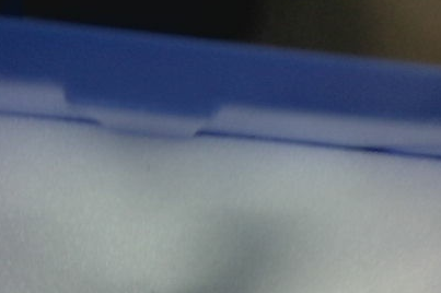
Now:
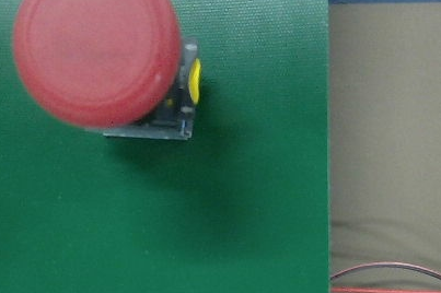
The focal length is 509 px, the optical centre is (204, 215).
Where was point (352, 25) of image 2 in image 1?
out of view
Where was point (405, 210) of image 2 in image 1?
out of view
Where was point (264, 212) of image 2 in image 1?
out of view
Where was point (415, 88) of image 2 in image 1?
out of view
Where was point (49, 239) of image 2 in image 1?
out of view
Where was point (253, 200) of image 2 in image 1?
out of view
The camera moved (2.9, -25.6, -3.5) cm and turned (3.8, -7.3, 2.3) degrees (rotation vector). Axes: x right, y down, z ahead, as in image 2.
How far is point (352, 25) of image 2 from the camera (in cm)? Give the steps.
Same point in image 1: out of view, so can't triangulate
Depth ≈ 25.0 cm
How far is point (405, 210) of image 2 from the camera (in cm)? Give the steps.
Same point in image 1: out of view, so can't triangulate
Depth ≈ 25.4 cm
